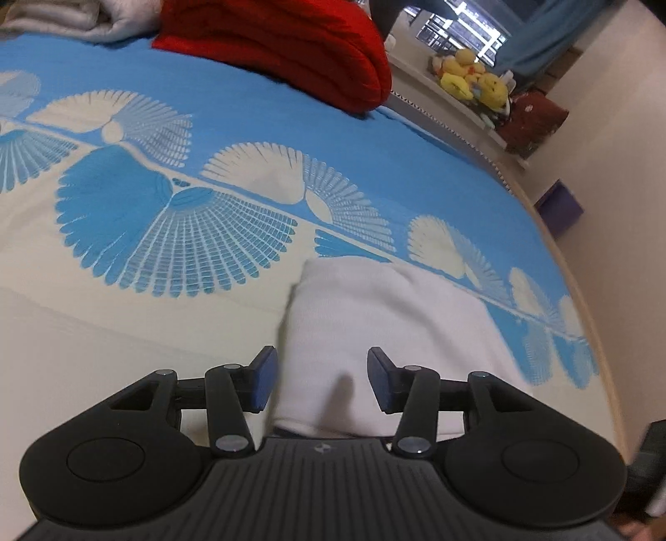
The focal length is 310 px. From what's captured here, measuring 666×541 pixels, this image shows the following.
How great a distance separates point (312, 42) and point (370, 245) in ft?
1.553

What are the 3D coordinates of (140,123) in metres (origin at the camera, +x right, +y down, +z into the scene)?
(-0.254, -0.211, 0.327)

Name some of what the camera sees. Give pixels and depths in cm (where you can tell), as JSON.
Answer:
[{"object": "purple box", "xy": [559, 205], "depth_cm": 110.3}, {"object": "small white garment", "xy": [374, 316]}]

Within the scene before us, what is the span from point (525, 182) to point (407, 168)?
1.077 m

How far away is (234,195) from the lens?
0.341 meters

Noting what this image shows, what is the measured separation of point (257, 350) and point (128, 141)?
0.991 ft

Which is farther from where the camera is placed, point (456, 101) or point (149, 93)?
point (456, 101)

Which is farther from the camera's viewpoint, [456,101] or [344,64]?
[456,101]

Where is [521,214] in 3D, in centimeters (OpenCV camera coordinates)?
(73.5, -24.4, 99.0)

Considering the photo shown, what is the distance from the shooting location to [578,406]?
47.9 centimetres

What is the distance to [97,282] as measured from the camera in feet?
0.670

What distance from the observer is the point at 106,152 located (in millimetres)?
274

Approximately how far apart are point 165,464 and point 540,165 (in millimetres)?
1718

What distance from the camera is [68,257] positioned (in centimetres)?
19.9

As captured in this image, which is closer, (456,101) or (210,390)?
(210,390)

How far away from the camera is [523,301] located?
1.896 feet

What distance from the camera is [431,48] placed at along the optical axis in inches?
57.03

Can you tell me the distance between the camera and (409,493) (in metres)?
0.045
